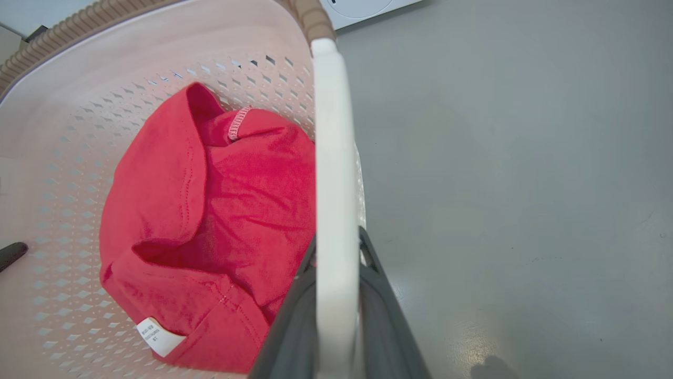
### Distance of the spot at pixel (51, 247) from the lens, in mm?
Close to 176 mm.

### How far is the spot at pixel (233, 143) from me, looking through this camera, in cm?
16.1 cm.

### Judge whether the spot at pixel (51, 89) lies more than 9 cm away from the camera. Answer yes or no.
Yes

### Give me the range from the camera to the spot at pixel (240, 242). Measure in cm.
Close to 17.0 cm.

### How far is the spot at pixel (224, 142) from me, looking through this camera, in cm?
Maybe 16.3 cm.

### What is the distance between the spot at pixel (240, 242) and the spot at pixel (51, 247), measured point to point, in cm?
They're about 14.5 cm apart.

